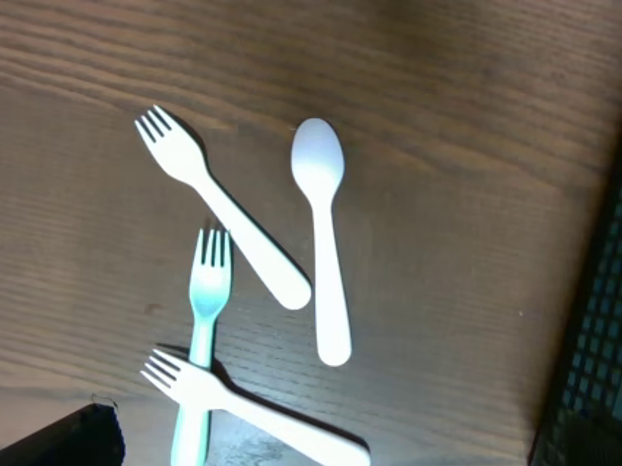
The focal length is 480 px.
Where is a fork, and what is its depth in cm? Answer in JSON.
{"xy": [171, 143], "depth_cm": 30.0}
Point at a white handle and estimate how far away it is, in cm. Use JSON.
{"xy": [283, 279], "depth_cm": 30.7}
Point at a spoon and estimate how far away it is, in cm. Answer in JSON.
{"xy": [317, 146], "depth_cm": 30.5}
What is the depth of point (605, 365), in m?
0.264
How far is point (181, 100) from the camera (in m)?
0.307
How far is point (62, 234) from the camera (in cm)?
30.6
